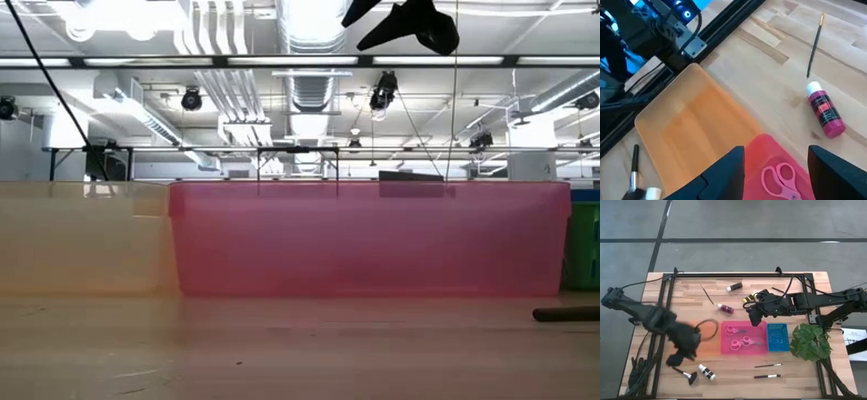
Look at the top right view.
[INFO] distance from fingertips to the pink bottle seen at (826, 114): 10.3 inches.
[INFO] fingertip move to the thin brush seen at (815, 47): 4.0 inches to the right, 1.3 inches up, 15.4 inches forward.
